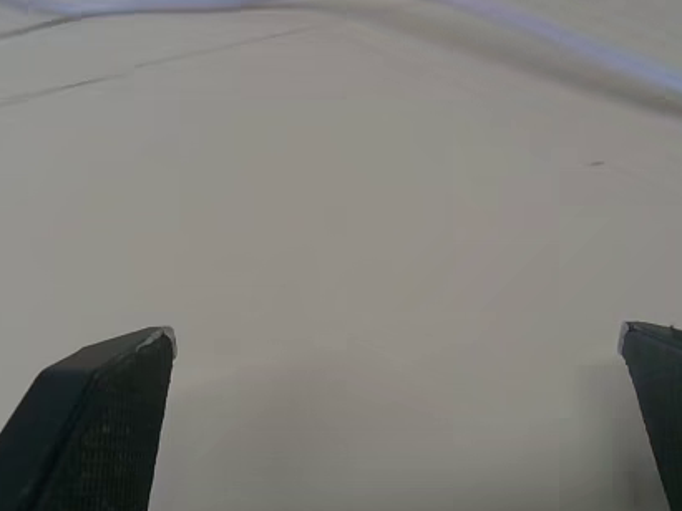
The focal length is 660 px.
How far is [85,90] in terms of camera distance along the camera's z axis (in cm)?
21.7

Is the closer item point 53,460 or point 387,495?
point 53,460

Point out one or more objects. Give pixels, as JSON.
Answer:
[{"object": "cord", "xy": [480, 12]}]

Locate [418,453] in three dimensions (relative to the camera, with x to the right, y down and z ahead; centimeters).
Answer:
(1.2, 3.1, 10.2)

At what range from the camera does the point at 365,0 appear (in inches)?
9.05

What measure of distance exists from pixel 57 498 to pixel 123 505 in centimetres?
1.6

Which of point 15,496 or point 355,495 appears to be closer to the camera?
point 15,496

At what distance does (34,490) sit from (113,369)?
2.0cm

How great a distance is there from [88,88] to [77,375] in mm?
168

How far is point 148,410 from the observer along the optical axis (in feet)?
0.289

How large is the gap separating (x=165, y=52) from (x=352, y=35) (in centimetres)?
6.5

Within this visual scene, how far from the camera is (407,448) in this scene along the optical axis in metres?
0.103

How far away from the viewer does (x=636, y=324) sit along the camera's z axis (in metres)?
0.097

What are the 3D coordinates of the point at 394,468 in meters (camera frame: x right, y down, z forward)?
(0.008, 0.033, 0.100)

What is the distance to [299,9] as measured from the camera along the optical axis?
0.233 m

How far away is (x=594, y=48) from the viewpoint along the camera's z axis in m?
0.188

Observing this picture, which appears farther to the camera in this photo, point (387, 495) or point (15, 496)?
point (387, 495)

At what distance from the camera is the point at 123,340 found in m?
0.091
